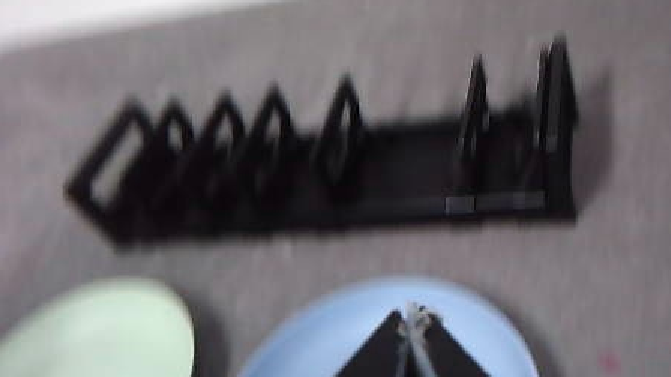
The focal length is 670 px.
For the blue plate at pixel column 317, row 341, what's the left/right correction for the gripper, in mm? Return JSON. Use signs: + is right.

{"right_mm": -66}

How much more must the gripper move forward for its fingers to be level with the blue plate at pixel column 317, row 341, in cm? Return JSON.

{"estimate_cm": 27.1}

